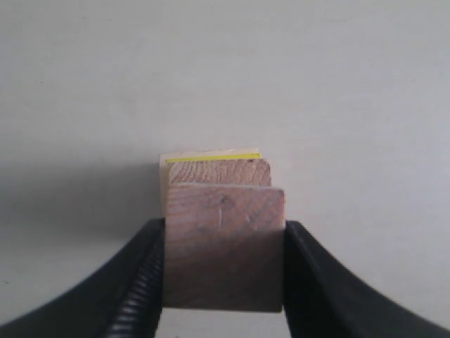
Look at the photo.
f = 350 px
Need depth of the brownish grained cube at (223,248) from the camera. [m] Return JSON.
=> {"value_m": 0.098}
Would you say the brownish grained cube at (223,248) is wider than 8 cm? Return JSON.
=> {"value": false}
